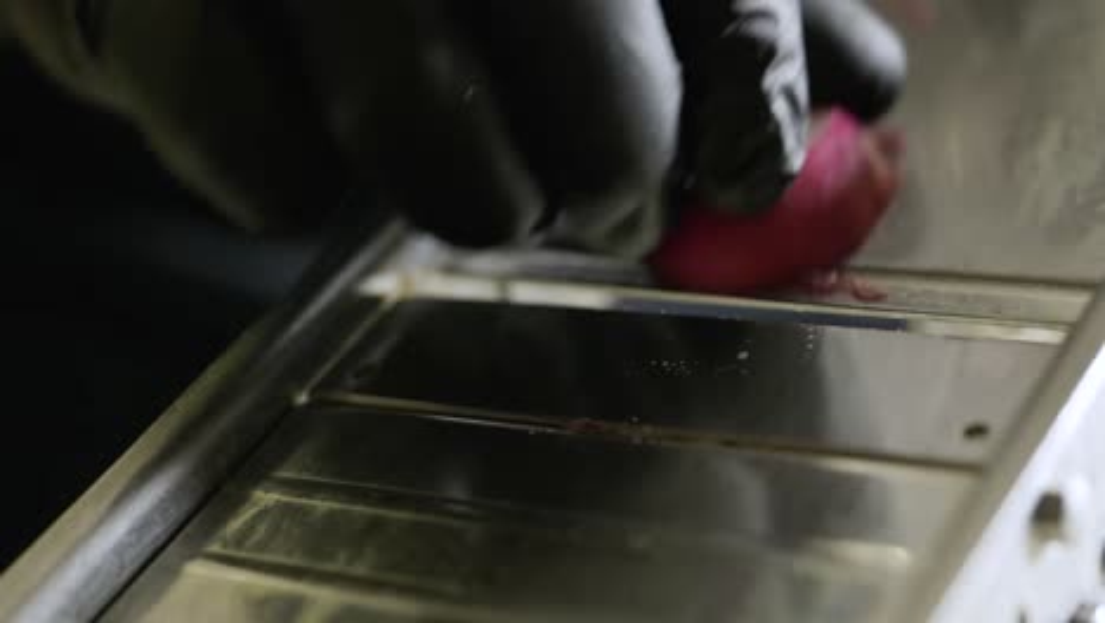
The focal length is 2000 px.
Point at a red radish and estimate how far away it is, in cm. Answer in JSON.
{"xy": [792, 223], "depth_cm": 28.4}
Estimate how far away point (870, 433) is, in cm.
25.8
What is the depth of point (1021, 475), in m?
0.225
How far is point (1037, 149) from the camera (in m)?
0.311
